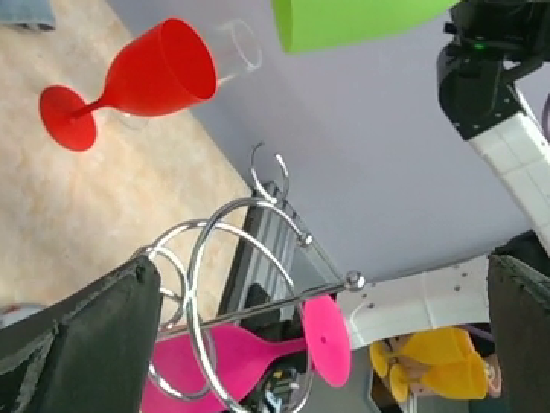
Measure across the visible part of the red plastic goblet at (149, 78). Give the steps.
Physical size ≈ 18.4 cm
Opposite edges: (47, 130), (208, 49)
Size in pixels = √((208 − 47)² + (130 − 49)²) = 180 px
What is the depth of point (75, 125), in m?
0.64
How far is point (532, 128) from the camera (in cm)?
51.7
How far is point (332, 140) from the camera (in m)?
0.94
